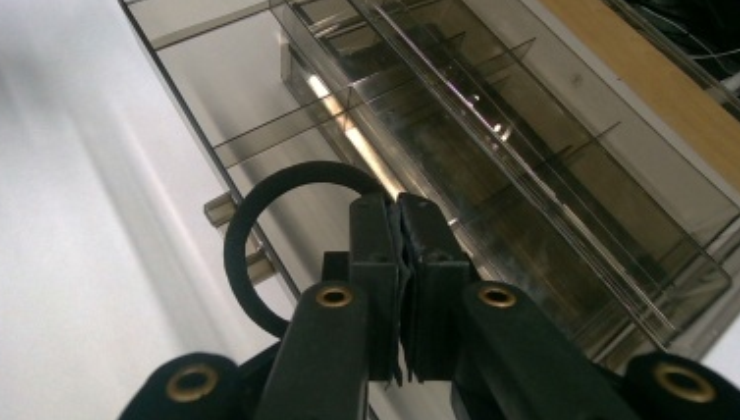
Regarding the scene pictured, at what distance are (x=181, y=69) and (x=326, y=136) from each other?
0.107 meters

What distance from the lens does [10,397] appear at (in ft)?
0.588

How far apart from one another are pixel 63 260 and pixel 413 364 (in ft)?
0.671

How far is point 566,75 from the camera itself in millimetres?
259

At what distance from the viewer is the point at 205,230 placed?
0.229m

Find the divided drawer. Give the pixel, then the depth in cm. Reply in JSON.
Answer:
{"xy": [234, 91], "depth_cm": 27.2}

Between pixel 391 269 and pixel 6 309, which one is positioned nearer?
pixel 391 269

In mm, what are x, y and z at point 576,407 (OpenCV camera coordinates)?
(24, 23, 50)

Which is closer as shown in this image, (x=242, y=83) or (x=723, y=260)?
(x=723, y=260)

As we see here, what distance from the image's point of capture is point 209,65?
278 millimetres

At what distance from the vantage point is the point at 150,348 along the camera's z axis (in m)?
0.199

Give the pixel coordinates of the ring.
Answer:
[303,171]

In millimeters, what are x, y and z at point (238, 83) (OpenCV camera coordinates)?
(-87, -84, 276)

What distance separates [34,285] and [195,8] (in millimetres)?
153

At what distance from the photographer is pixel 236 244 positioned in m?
0.123

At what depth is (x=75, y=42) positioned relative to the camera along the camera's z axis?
26.4 cm

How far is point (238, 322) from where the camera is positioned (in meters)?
0.212

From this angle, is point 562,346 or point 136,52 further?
point 136,52

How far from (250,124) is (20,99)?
13.3 centimetres
